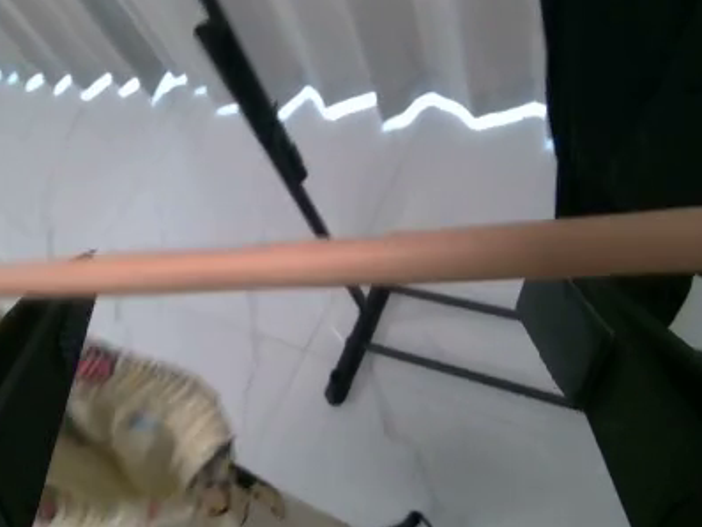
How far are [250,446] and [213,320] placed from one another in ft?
1.022

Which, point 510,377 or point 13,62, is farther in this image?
point 13,62

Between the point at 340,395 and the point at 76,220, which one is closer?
the point at 340,395

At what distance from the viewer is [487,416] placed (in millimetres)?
1076

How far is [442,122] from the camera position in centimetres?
142.1

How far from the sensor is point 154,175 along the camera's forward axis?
1617 mm

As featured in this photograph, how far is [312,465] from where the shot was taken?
1113 millimetres

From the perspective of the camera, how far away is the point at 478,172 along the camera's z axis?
1.329 metres

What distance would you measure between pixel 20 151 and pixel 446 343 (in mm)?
1606

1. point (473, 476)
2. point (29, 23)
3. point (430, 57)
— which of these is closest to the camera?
point (473, 476)

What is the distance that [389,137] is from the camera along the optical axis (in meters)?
1.452

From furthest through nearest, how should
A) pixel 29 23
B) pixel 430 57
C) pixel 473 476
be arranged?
pixel 29 23
pixel 430 57
pixel 473 476

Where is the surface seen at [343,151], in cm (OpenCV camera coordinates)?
(-2.2, -28.3, 147.9)

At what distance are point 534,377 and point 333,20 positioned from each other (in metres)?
0.887

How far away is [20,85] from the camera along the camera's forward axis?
2068 millimetres

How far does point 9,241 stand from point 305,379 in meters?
1.114

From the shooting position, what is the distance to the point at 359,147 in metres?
1.465

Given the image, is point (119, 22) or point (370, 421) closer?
point (370, 421)

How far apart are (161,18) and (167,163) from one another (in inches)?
15.74

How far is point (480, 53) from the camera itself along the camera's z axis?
1.293m

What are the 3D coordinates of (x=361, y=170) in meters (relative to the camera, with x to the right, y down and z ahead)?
(0.021, -0.226, 1.431)

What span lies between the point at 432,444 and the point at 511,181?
0.583 metres

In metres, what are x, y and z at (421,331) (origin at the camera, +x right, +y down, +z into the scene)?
(0.136, 0.135, 1.178)
